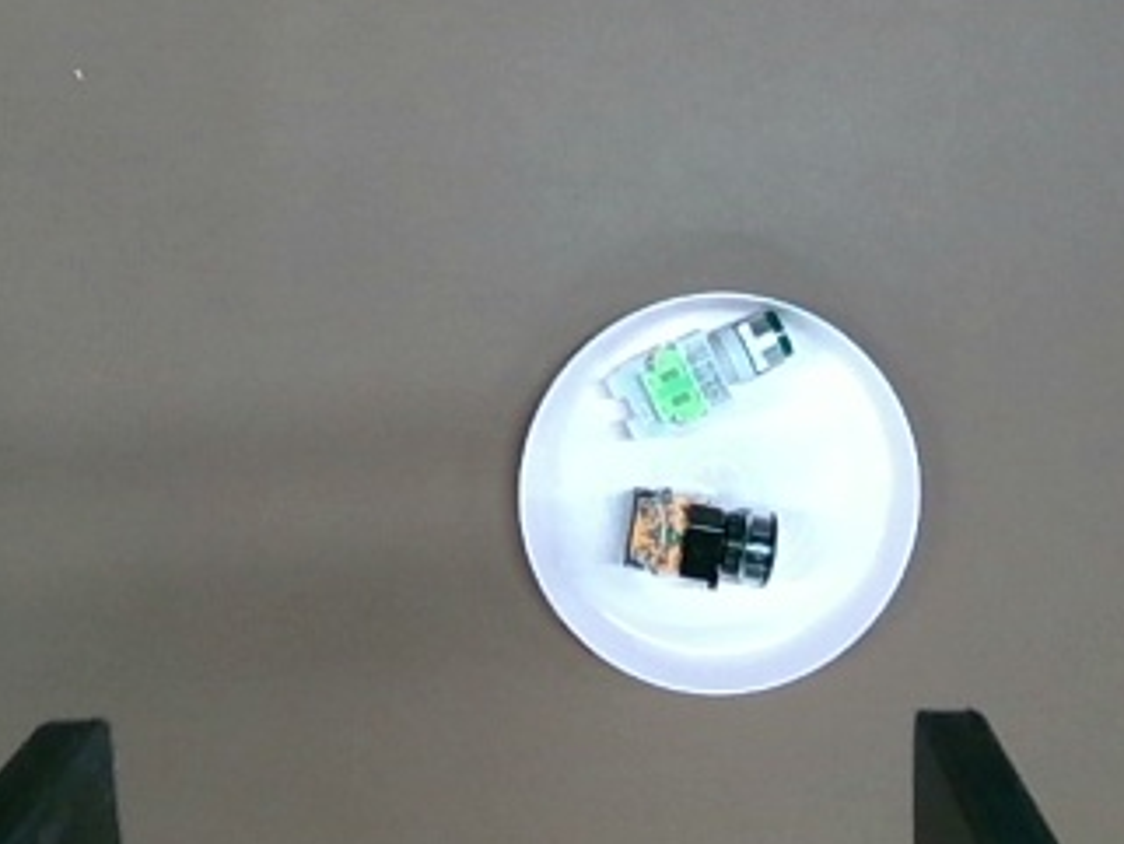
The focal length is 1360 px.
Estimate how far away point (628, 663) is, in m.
0.620
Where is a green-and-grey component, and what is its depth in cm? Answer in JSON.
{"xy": [684, 379], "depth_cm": 60.6}
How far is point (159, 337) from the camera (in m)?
0.626
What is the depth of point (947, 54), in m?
0.641
